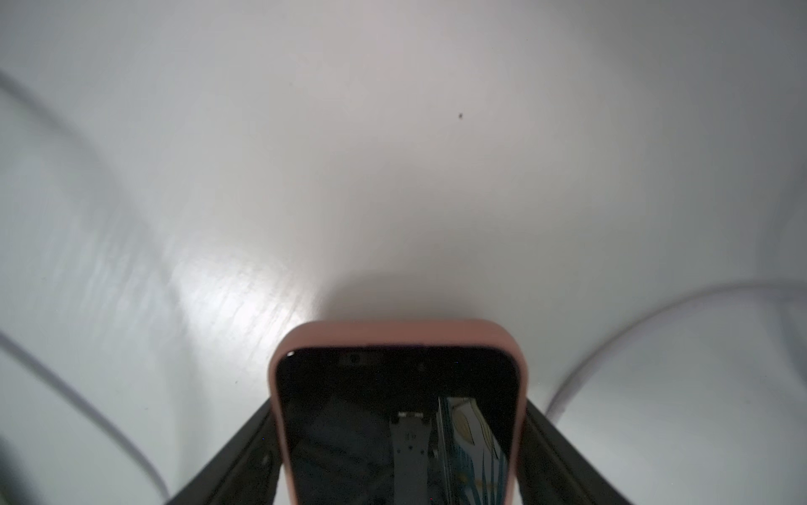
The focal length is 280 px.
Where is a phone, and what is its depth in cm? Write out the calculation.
Location: (399, 402)
Opposite edges: (273, 412), (524, 412)
Size in the image = 524 - 273 = 251 px
Actual size ~ 7.3 cm
Depth = focal length * actual size / size in the image = 280 * 7.3 / 251 = 8.1 cm
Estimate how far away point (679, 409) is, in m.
0.106
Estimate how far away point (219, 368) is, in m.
0.105
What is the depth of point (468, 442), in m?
0.085
